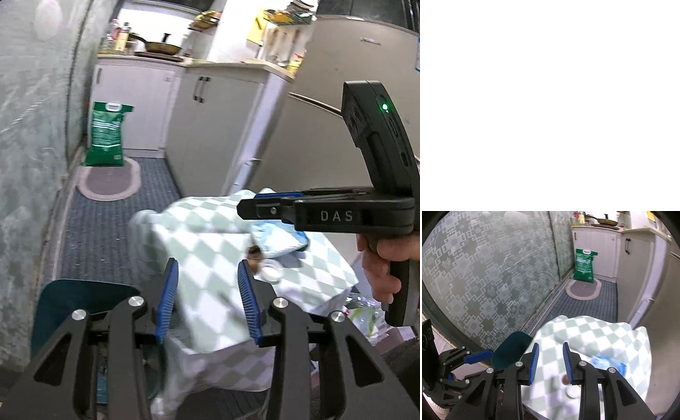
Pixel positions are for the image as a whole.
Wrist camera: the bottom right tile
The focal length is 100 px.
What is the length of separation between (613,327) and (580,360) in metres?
0.19

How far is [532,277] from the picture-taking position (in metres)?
0.61

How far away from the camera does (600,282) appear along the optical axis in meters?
1.10

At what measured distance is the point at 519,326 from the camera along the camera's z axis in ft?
2.07

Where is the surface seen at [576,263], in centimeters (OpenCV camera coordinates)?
(32.0, -70.7, 106.9)

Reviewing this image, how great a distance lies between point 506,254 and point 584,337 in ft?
1.60

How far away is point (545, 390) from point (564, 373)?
5.0cm

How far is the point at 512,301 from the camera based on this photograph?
51.8 cm

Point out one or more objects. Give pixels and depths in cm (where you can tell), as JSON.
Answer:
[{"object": "cloth", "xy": [591, 332], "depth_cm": 20.6}, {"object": "patterned glass door", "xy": [486, 275]}, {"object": "packet", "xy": [609, 363], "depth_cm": 14.0}]

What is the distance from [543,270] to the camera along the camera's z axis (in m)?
0.68

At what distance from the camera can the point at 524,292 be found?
0.58 m

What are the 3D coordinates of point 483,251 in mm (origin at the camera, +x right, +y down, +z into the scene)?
(-278, -279, 263)

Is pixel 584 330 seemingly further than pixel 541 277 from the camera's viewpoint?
No

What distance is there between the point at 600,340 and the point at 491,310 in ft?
1.50

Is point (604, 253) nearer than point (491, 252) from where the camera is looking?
No

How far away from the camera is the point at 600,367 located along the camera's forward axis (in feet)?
0.47

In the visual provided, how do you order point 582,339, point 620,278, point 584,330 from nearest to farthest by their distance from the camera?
point 582,339
point 584,330
point 620,278

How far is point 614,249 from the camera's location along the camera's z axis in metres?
0.74
